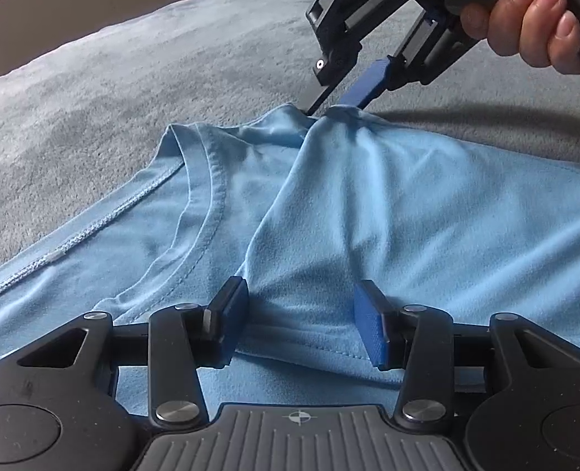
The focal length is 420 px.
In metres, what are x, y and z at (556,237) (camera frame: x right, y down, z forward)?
(0.118, 0.004, 0.159)

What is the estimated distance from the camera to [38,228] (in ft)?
0.704

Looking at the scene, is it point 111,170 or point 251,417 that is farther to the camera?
point 111,170

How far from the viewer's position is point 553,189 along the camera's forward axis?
0.179m

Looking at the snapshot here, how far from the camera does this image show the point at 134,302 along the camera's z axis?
0.543 feet

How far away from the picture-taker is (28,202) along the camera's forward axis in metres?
0.237

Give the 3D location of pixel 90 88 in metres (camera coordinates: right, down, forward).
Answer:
(-0.207, -0.147, 0.378)

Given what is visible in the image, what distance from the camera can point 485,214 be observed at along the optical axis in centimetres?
17.5

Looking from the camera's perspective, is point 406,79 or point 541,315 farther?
point 406,79

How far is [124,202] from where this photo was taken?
21.9 cm

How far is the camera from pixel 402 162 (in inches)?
8.37

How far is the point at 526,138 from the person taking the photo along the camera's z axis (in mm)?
229

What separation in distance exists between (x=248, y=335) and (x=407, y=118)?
0.184m

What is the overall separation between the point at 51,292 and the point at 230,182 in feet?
0.359

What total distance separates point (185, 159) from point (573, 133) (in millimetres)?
253

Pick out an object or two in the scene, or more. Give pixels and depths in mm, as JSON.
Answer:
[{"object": "grey blanket", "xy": [49, 138], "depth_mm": 301}, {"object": "light blue t-shirt", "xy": [411, 216], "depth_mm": 183}]

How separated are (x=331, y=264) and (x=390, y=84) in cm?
14.6

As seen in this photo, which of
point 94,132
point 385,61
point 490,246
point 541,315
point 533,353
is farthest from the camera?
point 94,132
